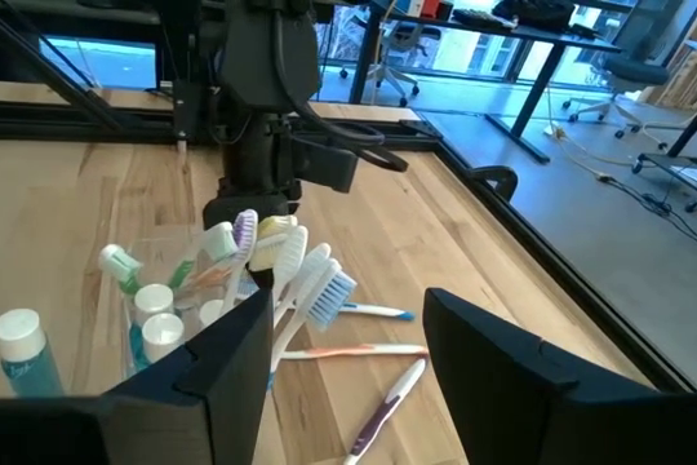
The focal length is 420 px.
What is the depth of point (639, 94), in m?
4.05
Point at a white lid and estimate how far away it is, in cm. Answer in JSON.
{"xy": [18, 335], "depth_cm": 22.3}
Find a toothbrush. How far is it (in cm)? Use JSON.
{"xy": [400, 389], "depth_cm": 33.8}
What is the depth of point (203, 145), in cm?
59.4
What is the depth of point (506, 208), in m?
0.58
